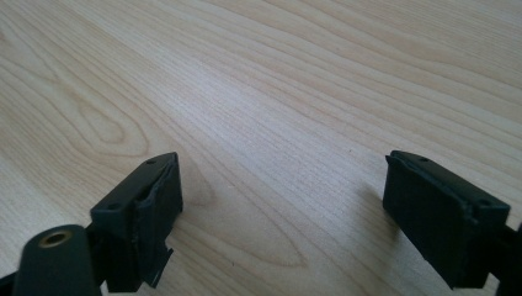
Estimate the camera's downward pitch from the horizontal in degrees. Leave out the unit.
61

